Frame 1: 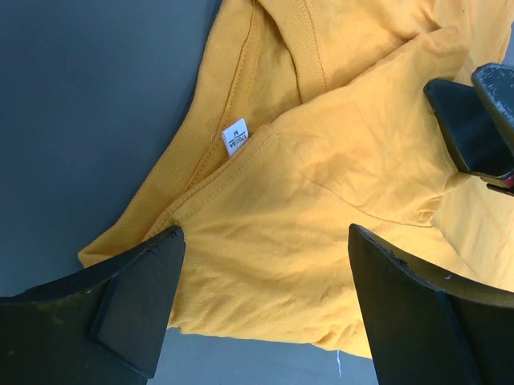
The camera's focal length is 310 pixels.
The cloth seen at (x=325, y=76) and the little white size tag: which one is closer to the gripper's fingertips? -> The little white size tag
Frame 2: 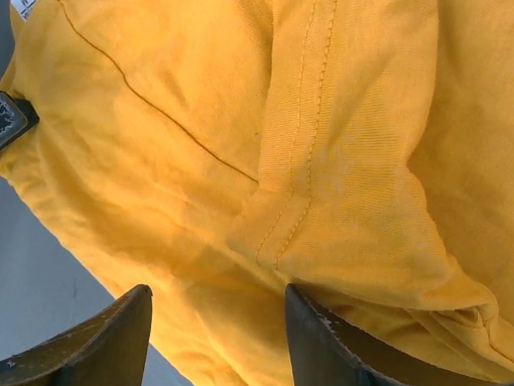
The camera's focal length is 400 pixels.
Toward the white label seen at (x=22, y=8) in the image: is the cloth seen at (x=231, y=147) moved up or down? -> Up
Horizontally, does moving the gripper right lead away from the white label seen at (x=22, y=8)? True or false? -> True
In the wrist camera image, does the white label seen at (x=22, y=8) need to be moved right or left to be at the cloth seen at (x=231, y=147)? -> Right
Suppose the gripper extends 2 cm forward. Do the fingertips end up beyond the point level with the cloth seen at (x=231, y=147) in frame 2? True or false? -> False
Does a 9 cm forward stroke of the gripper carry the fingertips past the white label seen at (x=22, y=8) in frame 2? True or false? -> False
